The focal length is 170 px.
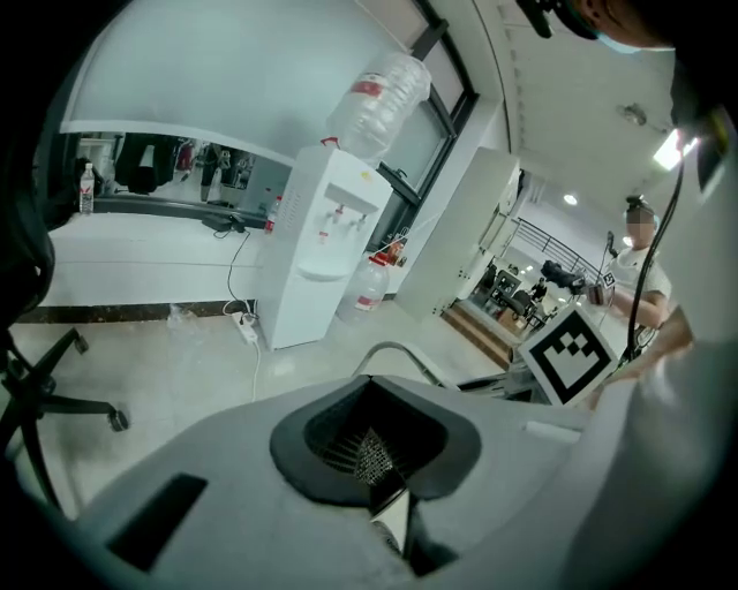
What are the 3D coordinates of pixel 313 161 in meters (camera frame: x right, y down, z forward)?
(-0.178, -0.412, 0.464)

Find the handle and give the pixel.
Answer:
(422, 368)

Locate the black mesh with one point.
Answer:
(367, 453)

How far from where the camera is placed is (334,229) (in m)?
0.600

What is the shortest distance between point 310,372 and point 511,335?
273.3cm

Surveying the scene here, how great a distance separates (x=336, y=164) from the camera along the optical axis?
0.427m

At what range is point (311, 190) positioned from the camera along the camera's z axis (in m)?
0.463

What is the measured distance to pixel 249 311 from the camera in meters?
0.784

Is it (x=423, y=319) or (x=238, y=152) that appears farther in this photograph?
(x=423, y=319)

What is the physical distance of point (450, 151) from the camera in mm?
1423

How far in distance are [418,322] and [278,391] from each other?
4.707ft

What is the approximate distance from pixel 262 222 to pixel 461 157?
6.168ft

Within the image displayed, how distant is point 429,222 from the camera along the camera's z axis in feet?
5.314

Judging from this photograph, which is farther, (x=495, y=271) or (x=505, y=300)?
(x=495, y=271)

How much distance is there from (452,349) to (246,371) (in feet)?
5.432

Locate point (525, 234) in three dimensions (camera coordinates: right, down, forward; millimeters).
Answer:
(6030, -2195, 5212)

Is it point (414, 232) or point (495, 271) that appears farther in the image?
point (495, 271)

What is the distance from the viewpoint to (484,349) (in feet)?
5.982

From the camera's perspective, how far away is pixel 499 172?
3.828 feet
